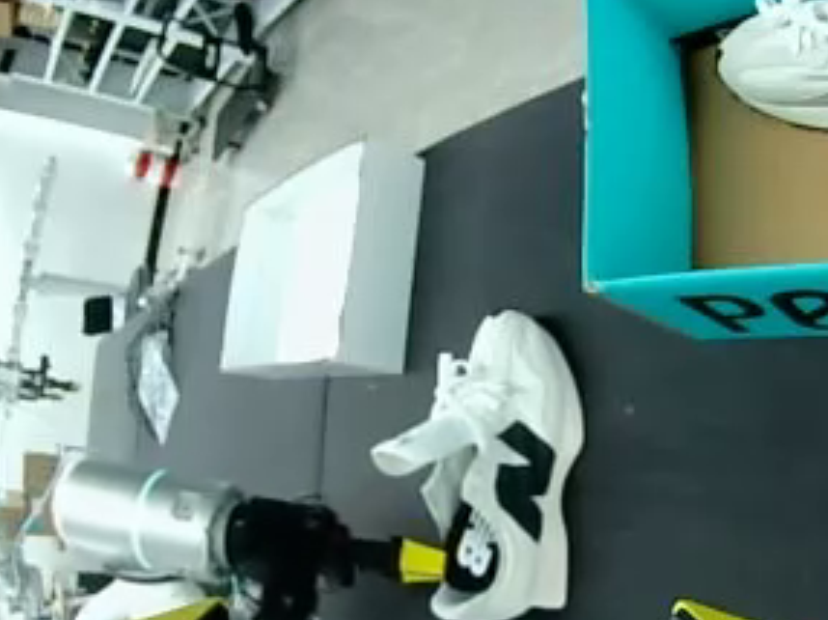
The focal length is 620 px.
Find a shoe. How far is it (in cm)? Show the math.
Location: (496, 438)
Opposite edges: (449, 358), (547, 605)
Size in the image = √((547 − 449)² + (605 − 358)²) = 266 px
Physical size ≈ 24.7 cm
Depth = focal length × physical size ÷ size in the image = 620 × 24.7 ÷ 266 = 57.6 cm
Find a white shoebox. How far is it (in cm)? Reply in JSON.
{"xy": [322, 270], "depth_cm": 92.7}
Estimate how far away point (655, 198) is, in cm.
43.5
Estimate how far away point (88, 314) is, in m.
2.963
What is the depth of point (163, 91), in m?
4.287
